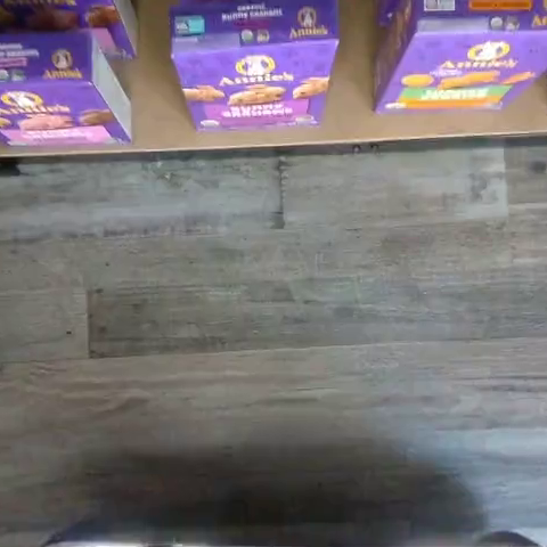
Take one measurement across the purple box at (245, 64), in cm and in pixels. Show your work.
Real span: about 13.6 cm
Edges: (176, 67), (332, 62)
Apparent span = sqrt((332 - 176)^2 + (67 - 62)^2) = 156 px
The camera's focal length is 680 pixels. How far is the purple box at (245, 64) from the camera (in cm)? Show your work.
Distance = focal length * real span / apparent span = 680 * 13.6 / 156 = 59.3 cm
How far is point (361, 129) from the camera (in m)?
0.761
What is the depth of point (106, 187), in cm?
84.1
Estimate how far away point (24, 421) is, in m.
0.817
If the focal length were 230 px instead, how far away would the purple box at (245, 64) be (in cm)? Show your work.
Distance = focal length * real span / apparent span = 230 * 13.6 / 156 = 20.1 cm
